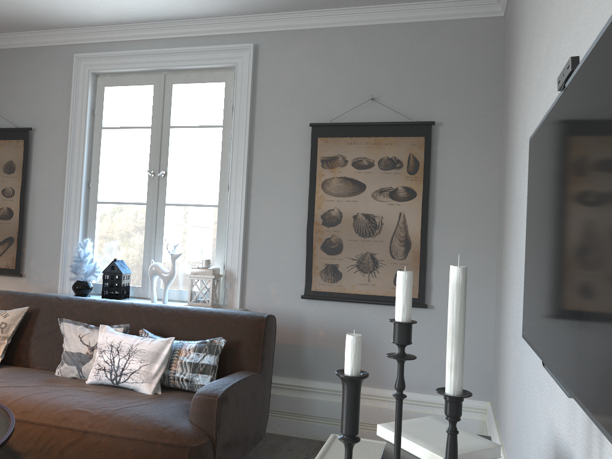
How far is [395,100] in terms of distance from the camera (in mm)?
3341

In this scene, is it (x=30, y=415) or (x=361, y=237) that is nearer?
(x=30, y=415)

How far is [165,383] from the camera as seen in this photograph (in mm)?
2740

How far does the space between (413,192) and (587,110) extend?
2.34m

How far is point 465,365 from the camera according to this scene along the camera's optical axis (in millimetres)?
3149

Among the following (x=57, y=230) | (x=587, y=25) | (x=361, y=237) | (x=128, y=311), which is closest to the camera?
(x=587, y=25)

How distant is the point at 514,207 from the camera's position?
2296 millimetres

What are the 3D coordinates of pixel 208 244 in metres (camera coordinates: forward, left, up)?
(3.68, 0.67, -0.13)

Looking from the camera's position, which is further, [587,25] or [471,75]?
[471,75]

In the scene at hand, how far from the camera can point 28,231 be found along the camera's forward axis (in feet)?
13.2

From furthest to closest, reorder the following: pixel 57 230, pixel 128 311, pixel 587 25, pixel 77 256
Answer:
1. pixel 57 230
2. pixel 77 256
3. pixel 128 311
4. pixel 587 25

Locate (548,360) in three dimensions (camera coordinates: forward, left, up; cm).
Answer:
(116, -53, -30)

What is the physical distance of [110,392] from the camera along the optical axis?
2612mm

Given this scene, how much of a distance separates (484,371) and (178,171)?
7.90 feet

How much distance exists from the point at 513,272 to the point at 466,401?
3.99 ft

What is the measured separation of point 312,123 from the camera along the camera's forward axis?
3.43 metres

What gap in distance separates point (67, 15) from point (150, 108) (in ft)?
2.72

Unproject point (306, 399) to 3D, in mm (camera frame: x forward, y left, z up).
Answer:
(3352, -6, -1097)

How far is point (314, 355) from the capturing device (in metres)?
3.40

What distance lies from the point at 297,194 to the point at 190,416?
1.60 meters

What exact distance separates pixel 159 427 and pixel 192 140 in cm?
210

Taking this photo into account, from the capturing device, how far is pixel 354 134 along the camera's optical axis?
3352mm

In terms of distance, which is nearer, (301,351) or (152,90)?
(301,351)
